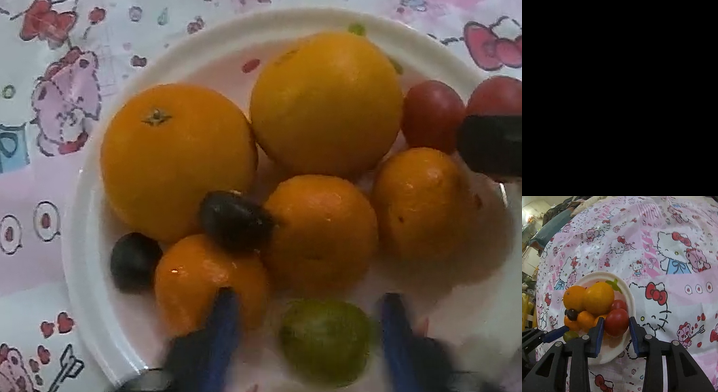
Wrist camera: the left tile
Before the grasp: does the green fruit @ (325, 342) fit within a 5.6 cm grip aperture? yes
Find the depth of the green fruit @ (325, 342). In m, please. 0.134 m
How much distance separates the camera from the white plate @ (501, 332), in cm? 13.5 cm
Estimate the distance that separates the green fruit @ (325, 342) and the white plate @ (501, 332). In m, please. 0.065 m
